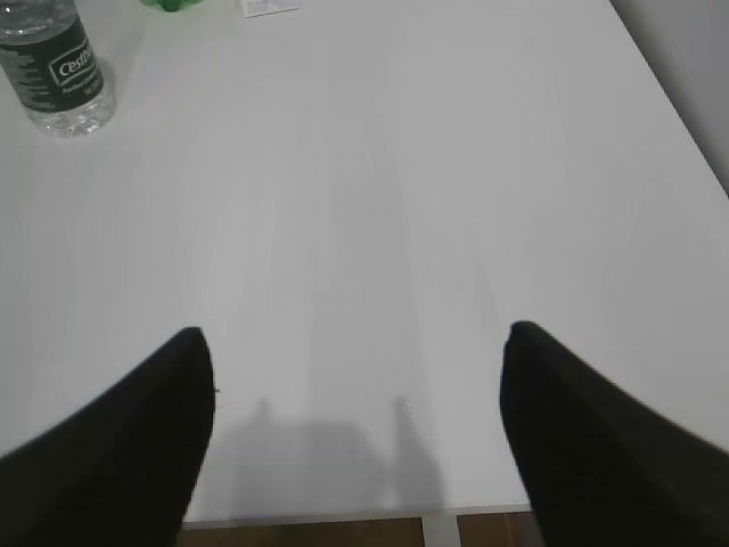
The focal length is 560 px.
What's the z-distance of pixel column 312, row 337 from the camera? I'd estimate 35 cm.
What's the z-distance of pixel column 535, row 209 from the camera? I'd estimate 41 cm.
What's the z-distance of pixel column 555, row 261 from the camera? I'd estimate 38 cm.
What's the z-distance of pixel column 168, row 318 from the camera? I'd estimate 36 cm.
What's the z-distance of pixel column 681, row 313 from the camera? I'd estimate 36 cm.
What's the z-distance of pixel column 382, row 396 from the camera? I'd estimate 33 cm.
